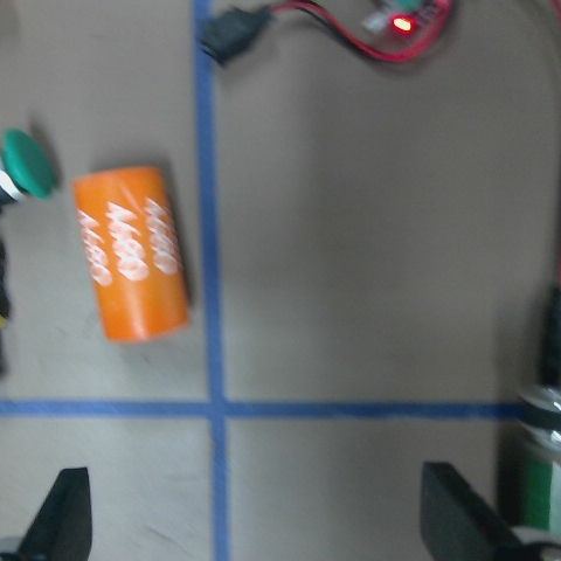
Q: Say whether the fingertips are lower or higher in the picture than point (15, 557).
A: higher
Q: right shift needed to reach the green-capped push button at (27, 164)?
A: nope
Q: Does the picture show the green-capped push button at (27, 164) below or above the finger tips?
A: above
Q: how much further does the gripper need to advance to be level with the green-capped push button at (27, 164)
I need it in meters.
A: 0.125
